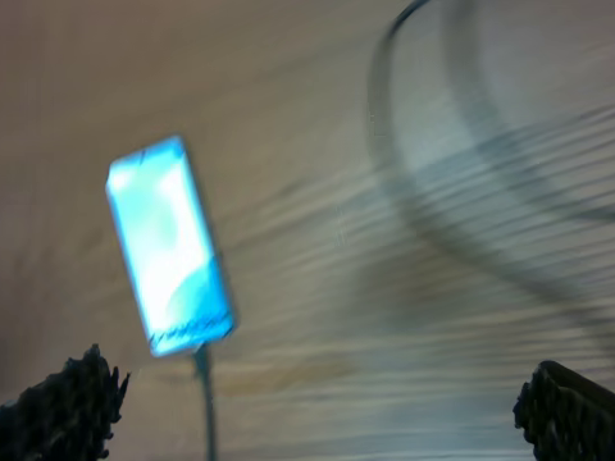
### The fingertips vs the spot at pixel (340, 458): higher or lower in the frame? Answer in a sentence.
In the frame, the fingertips appear higher than the spot at pixel (340, 458).

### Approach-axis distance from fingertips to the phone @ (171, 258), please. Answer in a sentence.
The approach-axis offset between the TCP and the phone @ (171, 258) is 21 centimetres.

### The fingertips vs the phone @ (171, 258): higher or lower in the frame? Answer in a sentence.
The fingertips are lower in the frame.

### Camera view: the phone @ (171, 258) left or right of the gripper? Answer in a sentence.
With respect to the fingers, the phone @ (171, 258) is located on the left.

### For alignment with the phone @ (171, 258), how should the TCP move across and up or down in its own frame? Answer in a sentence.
Aligning the claw with the phone @ (171, 258) in the tool frame takes 13 centimetres to the left and 8 centimetres down.

